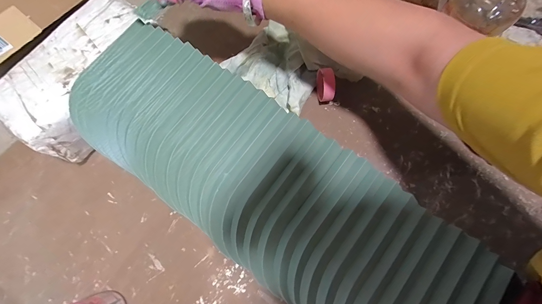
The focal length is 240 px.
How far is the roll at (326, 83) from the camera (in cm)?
38.4
